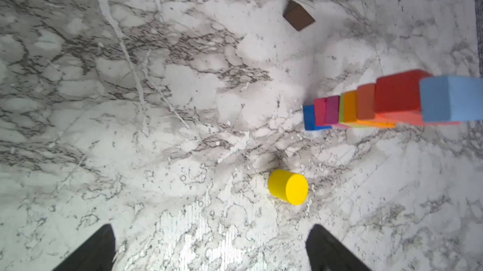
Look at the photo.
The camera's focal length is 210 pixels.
Viewing this photo upside down, on which side of the dark brown block at pixel x=296, y=15 does the light blue block at pixel x=454, y=97 appear: right or left?
A: right B: left
Answer: B
Would the centre of the photo get closer to the light blue block at pixel x=454, y=97 if the light blue block at pixel x=454, y=97 were nudged slightly rightward?
A: no B: yes
Answer: A
After rotating the image 180 degrees, would the dark brown block at pixel x=296, y=15 be shown higher than the light blue block at pixel x=454, y=97?
A: yes B: no
Answer: B
Towing the dark brown block at pixel x=296, y=15 and the light blue block at pixel x=454, y=97 away from the lens together, is the dark brown block at pixel x=296, y=15 the trailing one?
A: no B: yes
Answer: A
